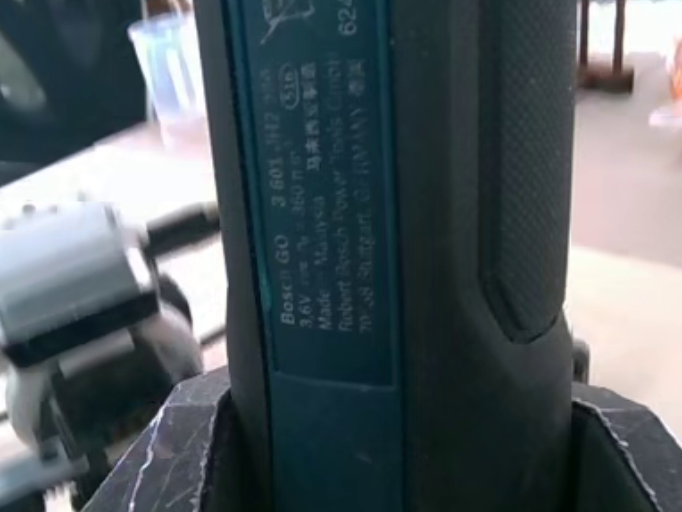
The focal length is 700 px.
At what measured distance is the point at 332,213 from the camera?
6.1cm

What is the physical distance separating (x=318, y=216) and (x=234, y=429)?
2.9 centimetres

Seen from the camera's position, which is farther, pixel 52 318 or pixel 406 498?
pixel 52 318

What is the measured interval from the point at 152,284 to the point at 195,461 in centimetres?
13.4

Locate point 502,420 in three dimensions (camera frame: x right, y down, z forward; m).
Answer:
(0.015, 0.016, 0.065)

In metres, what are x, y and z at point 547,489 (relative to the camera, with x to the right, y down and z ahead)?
(0.022, 0.025, 0.072)

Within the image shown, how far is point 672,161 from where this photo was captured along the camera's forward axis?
1.662 feet

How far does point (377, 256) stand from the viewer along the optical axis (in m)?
0.061

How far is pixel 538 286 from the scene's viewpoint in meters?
0.065

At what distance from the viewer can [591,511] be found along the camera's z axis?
0.072 m

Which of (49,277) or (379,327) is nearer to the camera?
(379,327)

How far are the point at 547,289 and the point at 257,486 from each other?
0.037m

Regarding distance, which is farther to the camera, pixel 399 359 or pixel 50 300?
pixel 50 300

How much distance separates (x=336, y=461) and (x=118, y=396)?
150mm

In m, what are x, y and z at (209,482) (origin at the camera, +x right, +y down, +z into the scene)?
(-0.012, 0.021, 0.065)

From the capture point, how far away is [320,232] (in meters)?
0.062

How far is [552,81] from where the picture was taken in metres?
0.063

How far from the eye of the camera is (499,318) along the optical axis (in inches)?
2.49

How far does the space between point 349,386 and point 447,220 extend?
0.058ft

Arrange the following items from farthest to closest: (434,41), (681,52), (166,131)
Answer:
(166,131) → (681,52) → (434,41)

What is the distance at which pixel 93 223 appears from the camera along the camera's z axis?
0.638ft

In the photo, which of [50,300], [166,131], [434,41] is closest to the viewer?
[434,41]

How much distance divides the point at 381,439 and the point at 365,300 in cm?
1.4
